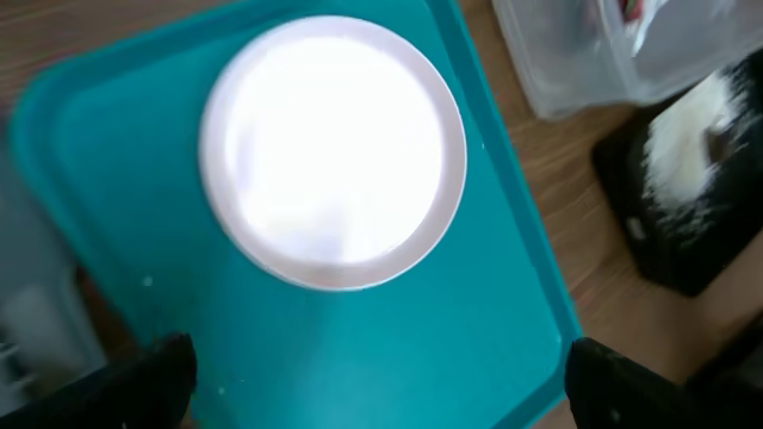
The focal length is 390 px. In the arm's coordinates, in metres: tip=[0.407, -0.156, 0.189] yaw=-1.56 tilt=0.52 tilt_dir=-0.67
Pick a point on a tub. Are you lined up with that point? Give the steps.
Tub: pixel (572, 72)
Where the gripper would land: (292, 247)
Offset right in the image ≈ 0.216 m
Offset up in the image ≈ 0.136 m
Image right, in the arm's axes = (cos(yaw), sin(yaw)) = (cos(-1.56), sin(-1.56)) = (0.011, -1.000)
Image up, in the arm's axes = (-sin(yaw), cos(yaw)) = (1.000, 0.011)
Move = offset right × image right + offset up × image up = 0.216 × (0.011, -1.000) + 0.136 × (1.000, 0.011) = (0.138, -0.215) m
Target = tip + move = (0.407, -0.156) + (0.138, -0.215) = (0.545, -0.371) m
Distance to move = √(0.138² + (-0.215)²) = 0.255 m
Lined up (within 0.02 m)? 0.255 ≥ 0.02, so no
